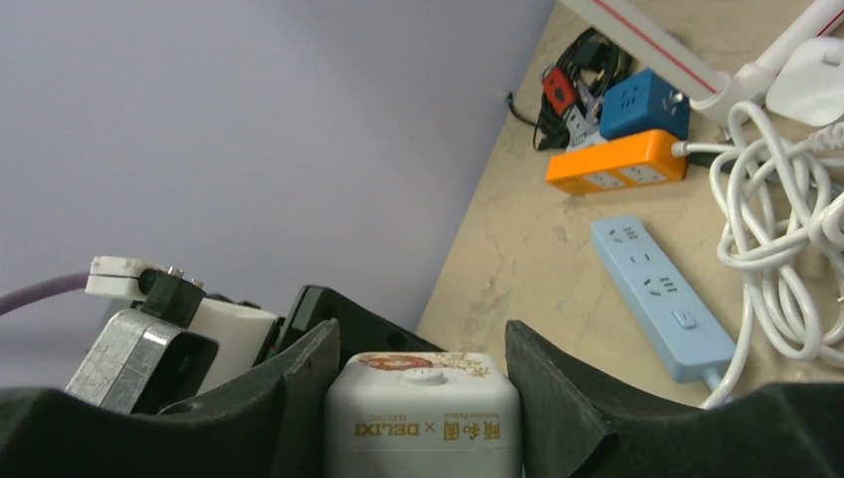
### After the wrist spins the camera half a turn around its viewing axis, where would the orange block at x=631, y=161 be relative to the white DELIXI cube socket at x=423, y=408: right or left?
Left.

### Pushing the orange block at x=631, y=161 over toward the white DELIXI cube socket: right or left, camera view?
Left.

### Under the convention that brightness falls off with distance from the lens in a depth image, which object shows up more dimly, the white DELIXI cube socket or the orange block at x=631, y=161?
The orange block.

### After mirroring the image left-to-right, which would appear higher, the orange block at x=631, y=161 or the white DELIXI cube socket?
The orange block.

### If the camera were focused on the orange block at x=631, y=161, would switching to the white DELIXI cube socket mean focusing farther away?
No.

